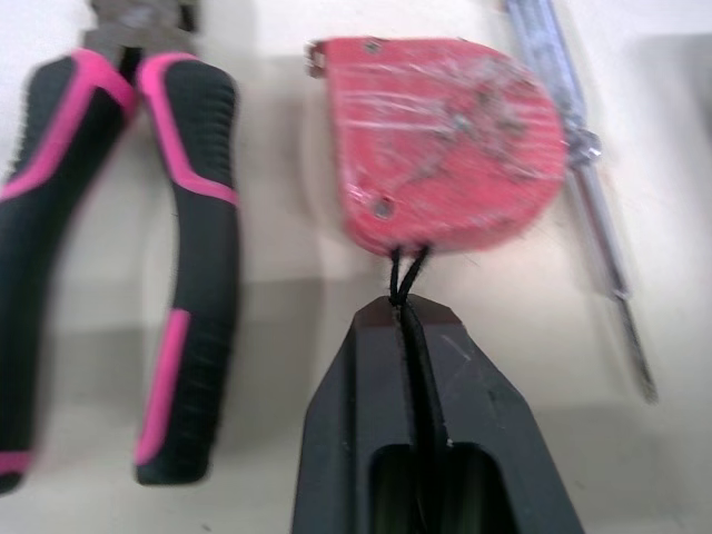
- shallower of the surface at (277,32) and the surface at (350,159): The surface at (350,159).
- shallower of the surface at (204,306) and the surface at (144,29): The surface at (204,306).
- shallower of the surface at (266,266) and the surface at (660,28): The surface at (266,266).
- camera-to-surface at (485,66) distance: 0.110m.
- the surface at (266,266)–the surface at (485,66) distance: 0.075m.
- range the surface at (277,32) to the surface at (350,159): 0.067m.
